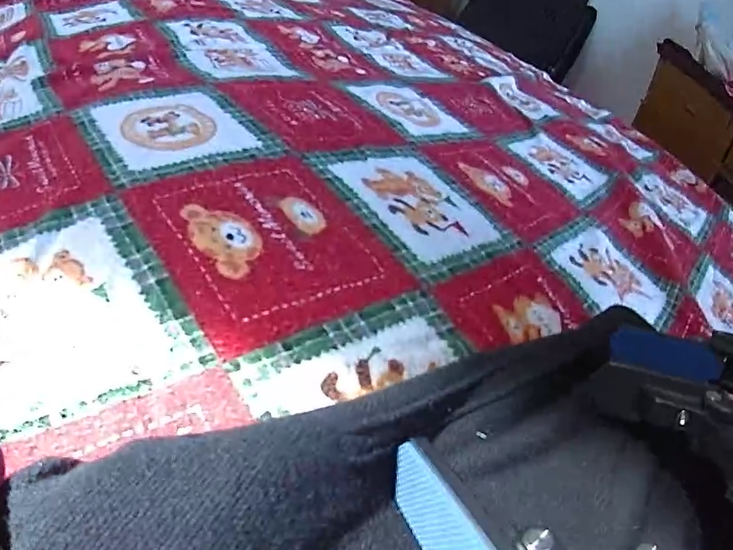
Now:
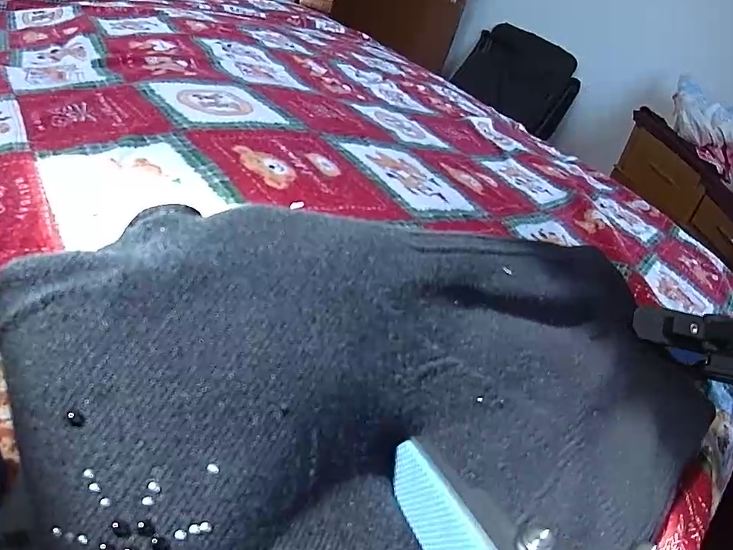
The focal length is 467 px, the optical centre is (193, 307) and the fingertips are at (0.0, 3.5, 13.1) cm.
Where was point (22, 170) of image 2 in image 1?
out of view
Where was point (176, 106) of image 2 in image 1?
[117, 146]
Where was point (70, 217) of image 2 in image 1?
out of view
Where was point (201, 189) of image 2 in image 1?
[130, 300]
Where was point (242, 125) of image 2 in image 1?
[199, 164]
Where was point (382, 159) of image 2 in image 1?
[383, 180]
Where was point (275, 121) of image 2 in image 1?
[244, 145]
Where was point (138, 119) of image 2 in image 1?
[67, 178]
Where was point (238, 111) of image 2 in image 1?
[196, 138]
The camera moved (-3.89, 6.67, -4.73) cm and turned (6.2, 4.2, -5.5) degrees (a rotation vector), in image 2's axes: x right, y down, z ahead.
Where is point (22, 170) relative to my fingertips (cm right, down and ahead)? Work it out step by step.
Same point in image 1: out of view, so can't triangulate
Depth ≈ 20.5 cm
Right of the camera ≈ -8.2 cm
Down from the camera ≈ -6.5 cm
From the fingertips = (right, down, depth) - fingertips = (-8.2, -6.5, 20.5) - (0.0, 3.5, 13.1) = (-8.2, -10.0, 7.4) cm
Would closing now pinch that exact spot? no
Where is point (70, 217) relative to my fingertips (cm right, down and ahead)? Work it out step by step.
Same point in image 1: out of view, so can't triangulate
Depth ≈ 18.4 cm
Right of the camera ≈ -5.1 cm
Down from the camera ≈ -3.7 cm
From the fingertips = (right, down, depth) - fingertips = (-5.1, -3.7, 18.4) - (0.0, 3.5, 13.1) = (-5.1, -7.2, 5.3) cm
Would closing now pinch that exact spot? no
